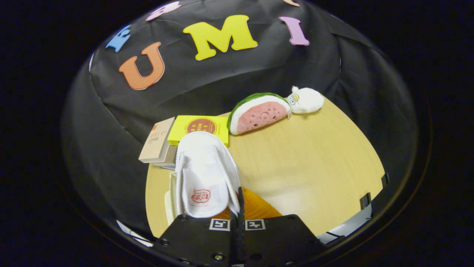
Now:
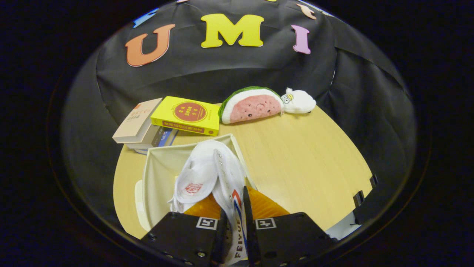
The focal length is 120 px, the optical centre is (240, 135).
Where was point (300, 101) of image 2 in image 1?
[306, 101]
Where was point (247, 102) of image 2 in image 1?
[251, 114]
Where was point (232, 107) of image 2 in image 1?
[237, 120]
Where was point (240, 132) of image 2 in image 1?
[248, 141]
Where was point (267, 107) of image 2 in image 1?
[272, 114]
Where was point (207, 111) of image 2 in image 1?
[217, 125]
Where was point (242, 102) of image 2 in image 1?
[246, 114]
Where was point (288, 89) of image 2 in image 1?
[294, 88]
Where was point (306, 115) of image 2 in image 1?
[315, 113]
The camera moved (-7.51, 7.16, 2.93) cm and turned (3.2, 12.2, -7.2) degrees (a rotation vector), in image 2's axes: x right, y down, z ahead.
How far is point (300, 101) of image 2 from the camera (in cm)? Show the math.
Match in image 1: (306, 101)
Lens distortion: too large to triangulate
Estimated depth ≈ 51.7 cm
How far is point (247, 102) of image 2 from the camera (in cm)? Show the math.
Match in image 1: (251, 114)
Lens distortion: too large to triangulate
Estimated depth ≈ 44.9 cm
